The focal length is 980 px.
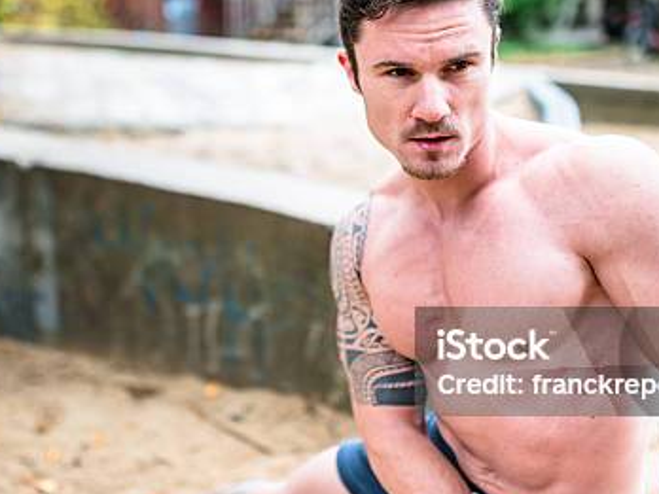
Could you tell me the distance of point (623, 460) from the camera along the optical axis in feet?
6.52

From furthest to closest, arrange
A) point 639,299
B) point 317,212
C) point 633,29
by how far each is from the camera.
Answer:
1. point 633,29
2. point 317,212
3. point 639,299

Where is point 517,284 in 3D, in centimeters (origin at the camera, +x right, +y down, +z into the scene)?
(36, 7, 188)

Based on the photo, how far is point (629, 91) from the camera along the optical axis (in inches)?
335

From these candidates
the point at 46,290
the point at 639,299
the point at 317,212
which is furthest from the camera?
the point at 46,290

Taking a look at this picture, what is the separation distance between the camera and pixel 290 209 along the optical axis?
11.9 feet

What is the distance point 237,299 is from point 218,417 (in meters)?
0.46

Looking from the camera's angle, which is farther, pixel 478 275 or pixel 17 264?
pixel 17 264

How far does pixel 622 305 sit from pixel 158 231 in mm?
2535

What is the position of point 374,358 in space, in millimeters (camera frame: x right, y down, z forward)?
(97, 244, 2151)

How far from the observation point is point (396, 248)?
6.87ft

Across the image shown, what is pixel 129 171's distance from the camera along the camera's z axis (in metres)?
4.16

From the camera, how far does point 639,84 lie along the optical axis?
862 cm

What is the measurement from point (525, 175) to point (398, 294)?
0.37 meters

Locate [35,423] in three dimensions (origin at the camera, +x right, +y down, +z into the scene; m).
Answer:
(-1.16, 0.69, 3.85)

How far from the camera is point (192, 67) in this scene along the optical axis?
28.8ft

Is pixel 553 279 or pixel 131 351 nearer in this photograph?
pixel 553 279

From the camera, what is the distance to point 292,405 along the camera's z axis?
370cm

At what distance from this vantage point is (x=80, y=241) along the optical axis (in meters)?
4.25

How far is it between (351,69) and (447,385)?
693 millimetres

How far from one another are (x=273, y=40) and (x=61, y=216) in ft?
42.5

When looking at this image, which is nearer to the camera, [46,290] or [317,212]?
[317,212]

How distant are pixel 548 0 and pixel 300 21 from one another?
18.8 feet
